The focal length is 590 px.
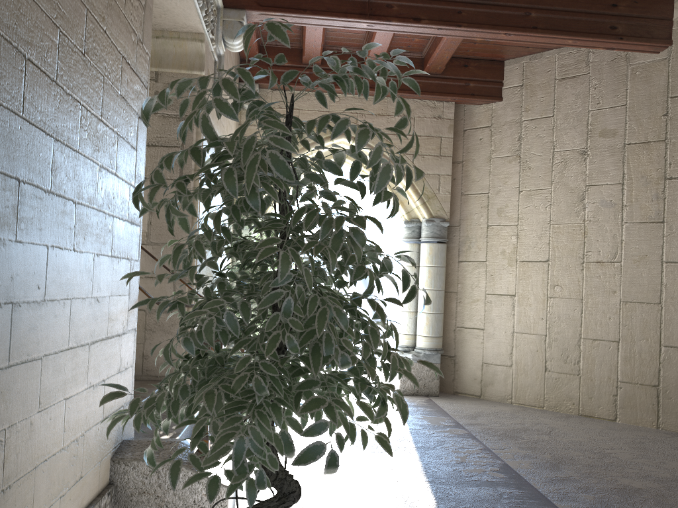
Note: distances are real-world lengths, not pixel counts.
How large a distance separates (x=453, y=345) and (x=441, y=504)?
3253 mm

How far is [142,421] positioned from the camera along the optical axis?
1.38 meters

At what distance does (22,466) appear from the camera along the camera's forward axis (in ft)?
4.52

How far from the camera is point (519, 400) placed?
5523mm

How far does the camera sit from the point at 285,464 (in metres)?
1.45

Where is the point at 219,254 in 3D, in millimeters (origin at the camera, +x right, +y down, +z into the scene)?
(-267, -60, 1311)

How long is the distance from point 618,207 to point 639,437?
6.28ft

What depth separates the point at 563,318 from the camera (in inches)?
208

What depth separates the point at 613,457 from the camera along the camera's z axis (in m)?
3.84

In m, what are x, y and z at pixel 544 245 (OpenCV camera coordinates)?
(1.90, -0.34, 5.43)

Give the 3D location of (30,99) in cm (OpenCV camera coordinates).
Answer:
(-70, -41, 133)

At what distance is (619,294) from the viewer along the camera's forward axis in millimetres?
4993

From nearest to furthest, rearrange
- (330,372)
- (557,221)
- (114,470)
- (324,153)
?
(330,372) → (114,470) → (557,221) → (324,153)

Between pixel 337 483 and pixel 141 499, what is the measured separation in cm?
125

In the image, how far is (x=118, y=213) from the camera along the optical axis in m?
2.02

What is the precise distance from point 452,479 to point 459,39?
3.56 meters

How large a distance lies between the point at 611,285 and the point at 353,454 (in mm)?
2847

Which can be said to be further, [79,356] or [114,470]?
[114,470]

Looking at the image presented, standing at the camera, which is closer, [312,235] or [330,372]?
[312,235]

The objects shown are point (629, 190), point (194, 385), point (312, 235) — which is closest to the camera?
point (312, 235)

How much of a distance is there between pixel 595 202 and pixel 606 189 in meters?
0.14

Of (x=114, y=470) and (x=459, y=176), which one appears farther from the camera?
(x=459, y=176)

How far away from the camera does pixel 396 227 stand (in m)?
7.69
